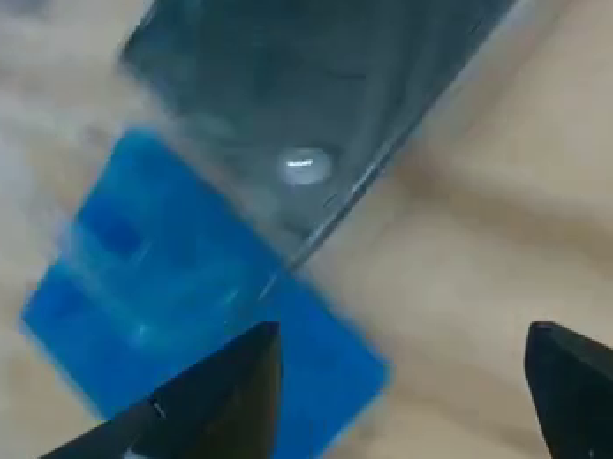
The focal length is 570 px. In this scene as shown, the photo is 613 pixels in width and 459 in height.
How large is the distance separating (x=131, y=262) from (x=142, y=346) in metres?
0.044

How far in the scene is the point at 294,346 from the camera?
26.7 centimetres

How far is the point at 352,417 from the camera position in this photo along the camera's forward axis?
25.6 cm

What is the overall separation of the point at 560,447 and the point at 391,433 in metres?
0.171

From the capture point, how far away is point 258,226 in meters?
0.272

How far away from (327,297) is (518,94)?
0.389 feet

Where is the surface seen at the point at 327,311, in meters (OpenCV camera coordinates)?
(0.010, 0.037, 0.260)

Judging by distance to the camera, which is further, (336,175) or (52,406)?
(52,406)

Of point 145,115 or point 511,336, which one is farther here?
point 145,115

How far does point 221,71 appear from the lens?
0.908ft

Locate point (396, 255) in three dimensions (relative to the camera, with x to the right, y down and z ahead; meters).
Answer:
(0.039, 0.011, 0.246)

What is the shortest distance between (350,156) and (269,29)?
0.070 m

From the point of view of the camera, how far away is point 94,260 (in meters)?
0.315

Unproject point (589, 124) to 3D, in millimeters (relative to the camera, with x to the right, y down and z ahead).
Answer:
(108, -40, 210)

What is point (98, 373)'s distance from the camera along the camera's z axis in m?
0.314

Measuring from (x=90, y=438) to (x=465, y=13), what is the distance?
21.5 cm

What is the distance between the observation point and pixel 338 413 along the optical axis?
0.259 meters

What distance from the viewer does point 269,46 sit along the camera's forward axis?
0.266m

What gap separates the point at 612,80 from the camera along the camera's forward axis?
8.11 inches

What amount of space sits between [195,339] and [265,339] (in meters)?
0.203
